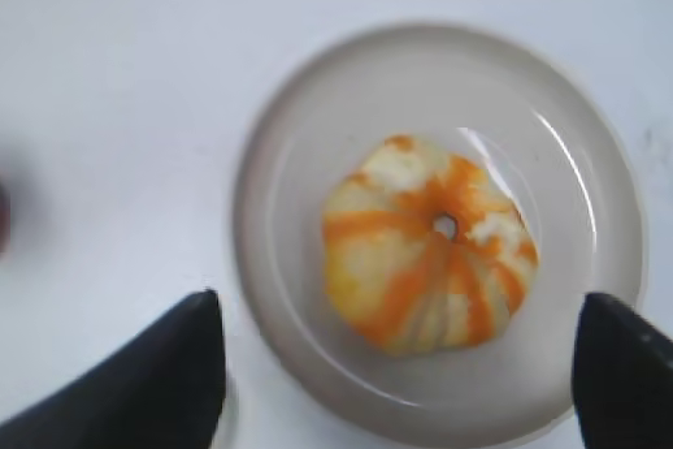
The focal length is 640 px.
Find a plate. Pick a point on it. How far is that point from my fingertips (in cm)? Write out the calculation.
Where the fingertips would meet: pixel (400, 344), depth ~ 12.0 cm
Plate: pixel (580, 158), depth ~ 37.5 cm
Ahead = object depth - fingertip depth = 37.5 - 12.0 = 25.5 cm
Right of the fingertips ~ 11.0 cm
Down from the fingertips ~ -4.1 cm
Total distance = sqrt(ahead**2 + right**2 + down**2) = sqrt(25.5**2 + 11.0**2 + (-4.1)**2) = 28.1 cm
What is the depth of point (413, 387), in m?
0.328
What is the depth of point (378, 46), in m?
0.376
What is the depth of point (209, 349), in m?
0.111
